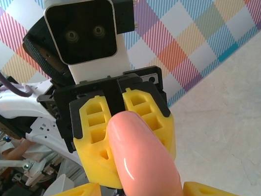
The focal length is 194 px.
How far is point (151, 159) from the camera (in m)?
0.07
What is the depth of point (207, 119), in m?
0.56
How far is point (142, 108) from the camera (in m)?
0.13
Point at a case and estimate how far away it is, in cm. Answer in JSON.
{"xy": [145, 168], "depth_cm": 7.0}
